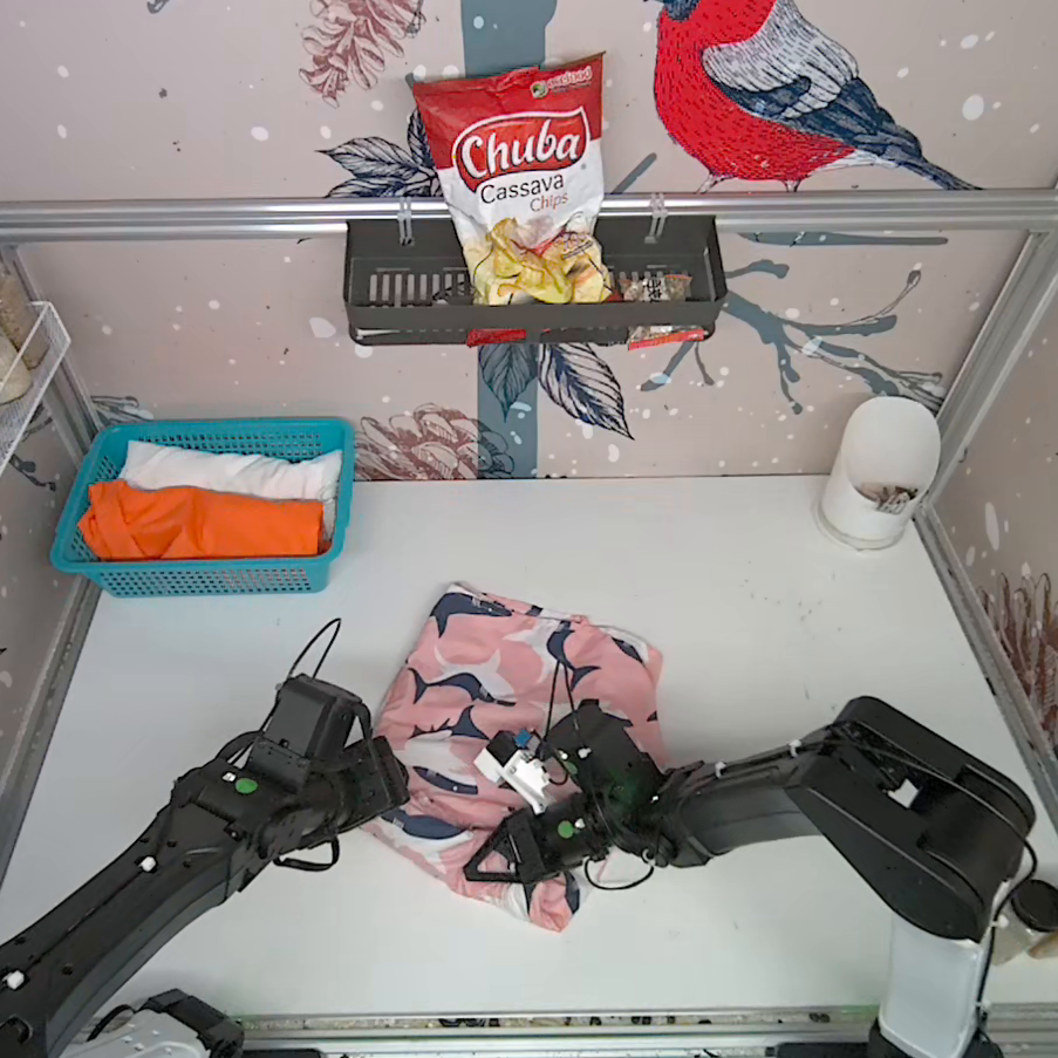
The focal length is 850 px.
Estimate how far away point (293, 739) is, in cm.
65.6
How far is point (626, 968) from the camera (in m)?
0.83
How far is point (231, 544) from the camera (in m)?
1.09
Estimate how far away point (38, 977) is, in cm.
45.0
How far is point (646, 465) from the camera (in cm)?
126.1
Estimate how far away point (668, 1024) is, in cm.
81.3
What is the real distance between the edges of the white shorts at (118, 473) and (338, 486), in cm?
30.2
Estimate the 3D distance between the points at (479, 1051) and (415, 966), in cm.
11.8
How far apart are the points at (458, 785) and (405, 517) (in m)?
0.41
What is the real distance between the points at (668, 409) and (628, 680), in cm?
42.8
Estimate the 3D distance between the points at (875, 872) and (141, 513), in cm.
92.3
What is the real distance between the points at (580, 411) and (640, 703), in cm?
45.1
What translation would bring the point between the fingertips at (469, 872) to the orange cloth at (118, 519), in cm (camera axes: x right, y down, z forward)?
-44.6, -36.7, 21.5
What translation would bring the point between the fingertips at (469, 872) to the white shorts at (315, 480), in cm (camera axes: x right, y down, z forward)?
-20.7, -42.1, 27.3
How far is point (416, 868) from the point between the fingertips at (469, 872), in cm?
5.5
